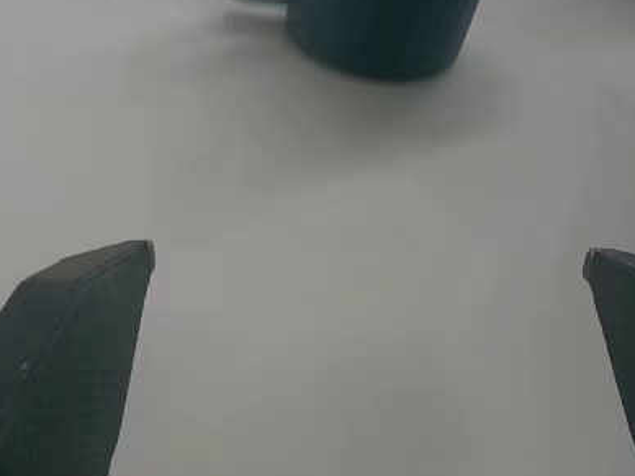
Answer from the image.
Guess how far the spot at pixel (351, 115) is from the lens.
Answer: Measured from the camera, the spot at pixel (351, 115) is 22.6cm away.
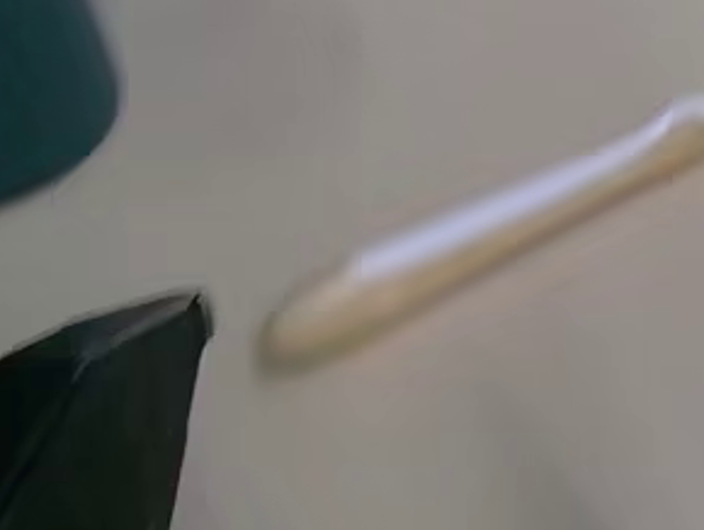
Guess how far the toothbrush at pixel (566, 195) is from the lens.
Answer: Measured from the camera, the toothbrush at pixel (566, 195) is 20.0cm away.
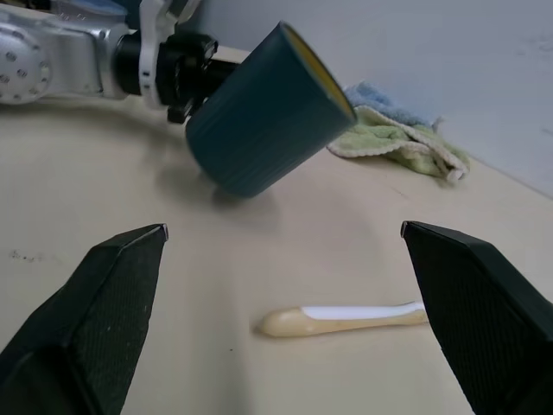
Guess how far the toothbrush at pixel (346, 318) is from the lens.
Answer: Measured from the camera, the toothbrush at pixel (346, 318) is 19.1cm away.
